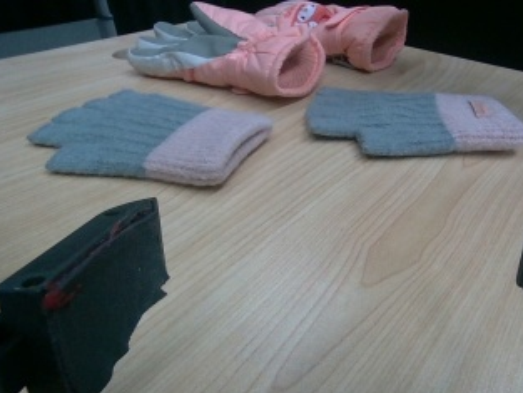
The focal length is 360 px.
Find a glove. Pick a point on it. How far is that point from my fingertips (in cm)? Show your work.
Where the fingertips would meet: at (338, 225), depth ~ 11.4 cm
Glove: at (139, 136), depth ~ 24.4 cm
Forward = object depth - fingertip depth = 24.4 - 11.4 = 13.0 cm
Right of the fingertips ~ -12.3 cm
Down from the fingertips ~ -5.1 cm
Distance = sqrt(forward**2 + right**2 + down**2) = sqrt(13.0**2 + (-12.3)**2 + (-5.1)**2) = 18.6 cm
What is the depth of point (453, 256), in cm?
17.8
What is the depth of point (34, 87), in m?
0.334
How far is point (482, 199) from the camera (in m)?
0.215
